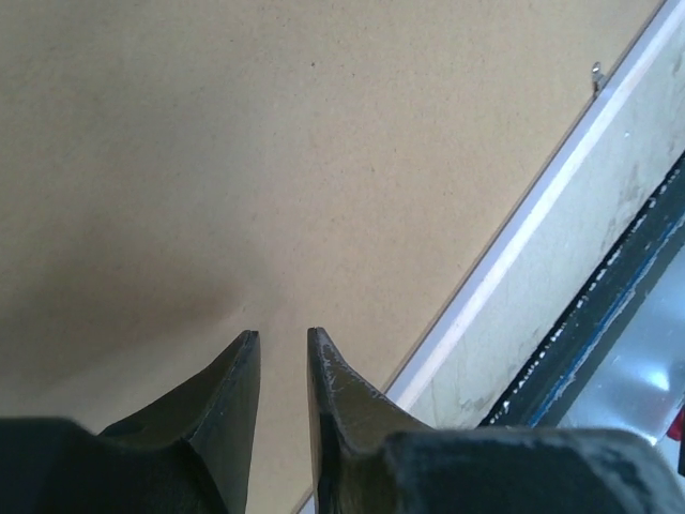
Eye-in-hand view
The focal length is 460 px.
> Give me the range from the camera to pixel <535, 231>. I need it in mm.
approx. 311mm
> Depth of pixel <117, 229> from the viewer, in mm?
approx. 134mm
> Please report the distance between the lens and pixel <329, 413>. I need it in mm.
approx. 80mm
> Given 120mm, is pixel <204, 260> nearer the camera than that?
no
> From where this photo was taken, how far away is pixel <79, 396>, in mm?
approx. 142mm
